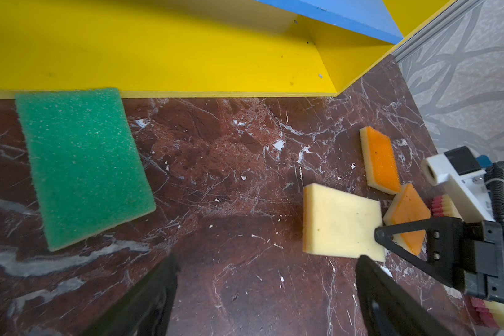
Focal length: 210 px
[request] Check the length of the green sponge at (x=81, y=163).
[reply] 11.7 centimeters
